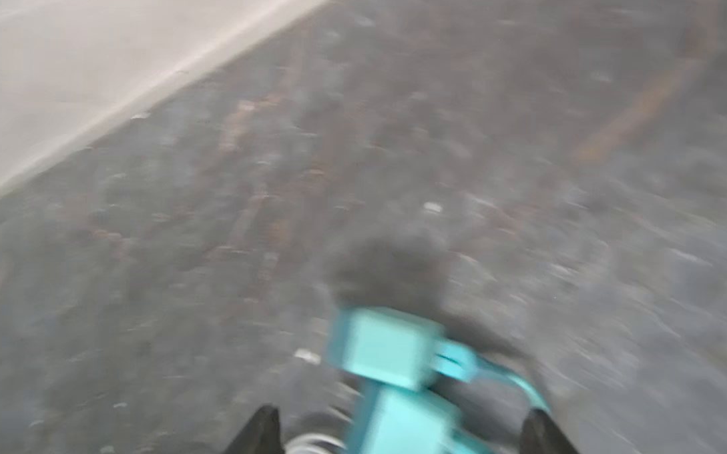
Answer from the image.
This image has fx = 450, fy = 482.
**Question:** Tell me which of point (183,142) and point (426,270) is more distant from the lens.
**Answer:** Point (183,142)

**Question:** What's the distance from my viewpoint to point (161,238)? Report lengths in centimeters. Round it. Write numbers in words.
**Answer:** Thirty-four centimetres

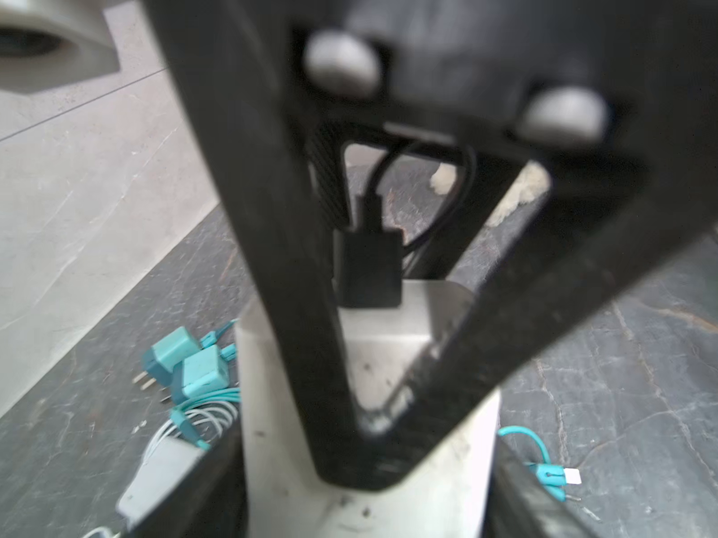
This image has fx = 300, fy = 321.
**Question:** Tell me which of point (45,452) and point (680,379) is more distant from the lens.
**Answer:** Point (45,452)

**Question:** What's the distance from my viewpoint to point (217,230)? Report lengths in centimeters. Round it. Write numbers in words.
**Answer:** Fifty-four centimetres

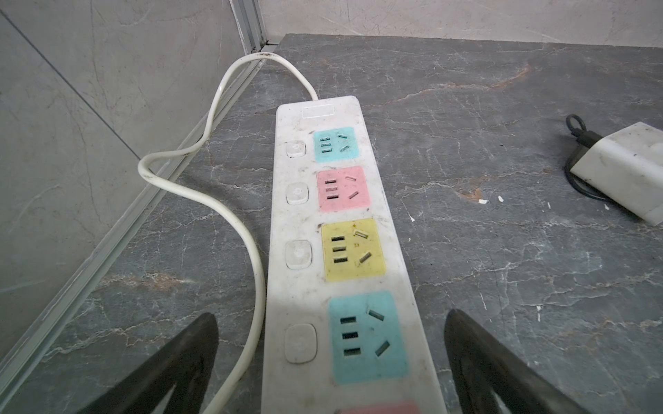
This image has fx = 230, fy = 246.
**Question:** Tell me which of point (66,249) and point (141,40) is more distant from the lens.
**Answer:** Point (141,40)

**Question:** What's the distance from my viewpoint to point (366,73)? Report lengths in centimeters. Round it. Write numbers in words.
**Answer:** Thirty centimetres

